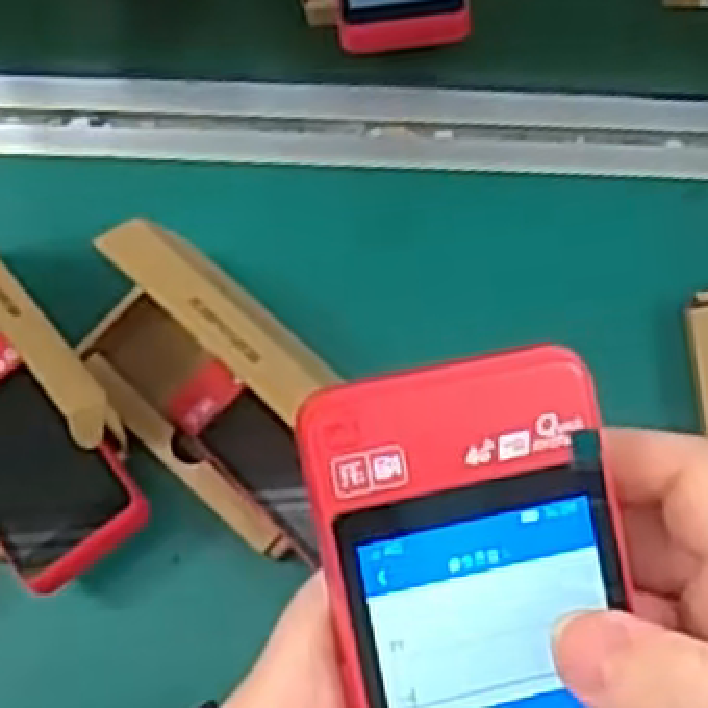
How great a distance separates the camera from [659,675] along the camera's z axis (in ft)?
0.854

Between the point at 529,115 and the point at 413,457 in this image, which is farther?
the point at 529,115

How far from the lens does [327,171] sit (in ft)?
2.344

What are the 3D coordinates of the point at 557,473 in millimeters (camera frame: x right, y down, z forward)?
(43, 25, 293)

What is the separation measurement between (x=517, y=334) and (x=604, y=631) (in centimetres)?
42.3

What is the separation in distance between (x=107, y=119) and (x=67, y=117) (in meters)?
0.021

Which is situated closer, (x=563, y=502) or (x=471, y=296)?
(x=563, y=502)

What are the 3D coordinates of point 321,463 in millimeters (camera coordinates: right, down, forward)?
(-6, 22, 286)

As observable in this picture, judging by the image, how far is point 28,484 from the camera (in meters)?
0.651

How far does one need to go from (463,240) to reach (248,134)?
12.7 cm

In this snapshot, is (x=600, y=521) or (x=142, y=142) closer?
(x=600, y=521)

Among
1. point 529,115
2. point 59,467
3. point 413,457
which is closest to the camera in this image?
point 413,457

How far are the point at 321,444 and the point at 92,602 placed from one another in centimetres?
40.7

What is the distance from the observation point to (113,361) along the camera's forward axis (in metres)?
0.679

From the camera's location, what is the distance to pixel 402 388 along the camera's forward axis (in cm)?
28.9

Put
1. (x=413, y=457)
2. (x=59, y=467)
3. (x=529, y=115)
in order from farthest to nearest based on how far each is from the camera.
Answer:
(x=529, y=115) > (x=59, y=467) > (x=413, y=457)

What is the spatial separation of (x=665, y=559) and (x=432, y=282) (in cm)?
39.4

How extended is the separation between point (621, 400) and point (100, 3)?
1.129 feet

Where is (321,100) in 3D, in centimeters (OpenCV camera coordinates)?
(-1.7, -13.2, 73.3)

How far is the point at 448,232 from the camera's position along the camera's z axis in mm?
701

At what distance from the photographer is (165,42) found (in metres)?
0.746

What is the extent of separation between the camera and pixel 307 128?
731 millimetres

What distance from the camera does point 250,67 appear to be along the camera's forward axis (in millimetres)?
739
